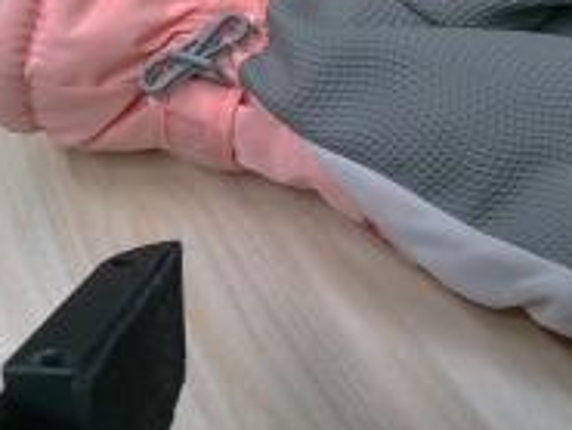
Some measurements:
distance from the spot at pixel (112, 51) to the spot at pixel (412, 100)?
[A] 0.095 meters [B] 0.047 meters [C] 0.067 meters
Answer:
C
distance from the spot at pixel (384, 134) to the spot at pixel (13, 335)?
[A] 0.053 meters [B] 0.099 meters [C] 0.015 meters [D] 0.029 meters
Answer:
B
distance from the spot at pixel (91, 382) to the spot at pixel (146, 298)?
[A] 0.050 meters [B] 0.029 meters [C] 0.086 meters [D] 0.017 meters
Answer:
D
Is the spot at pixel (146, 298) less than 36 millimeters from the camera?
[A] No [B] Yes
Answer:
A
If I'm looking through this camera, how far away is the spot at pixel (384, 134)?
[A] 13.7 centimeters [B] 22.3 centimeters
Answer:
A
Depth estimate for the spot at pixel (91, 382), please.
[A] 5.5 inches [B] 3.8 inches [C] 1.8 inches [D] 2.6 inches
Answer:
D
